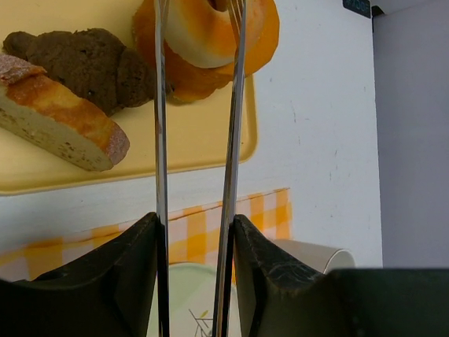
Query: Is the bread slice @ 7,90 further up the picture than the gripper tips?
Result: Yes
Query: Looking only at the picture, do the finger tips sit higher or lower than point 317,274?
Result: Higher
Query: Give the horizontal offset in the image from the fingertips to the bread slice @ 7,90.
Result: Left by 10.5 cm
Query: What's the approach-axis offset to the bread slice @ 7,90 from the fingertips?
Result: 6.5 cm
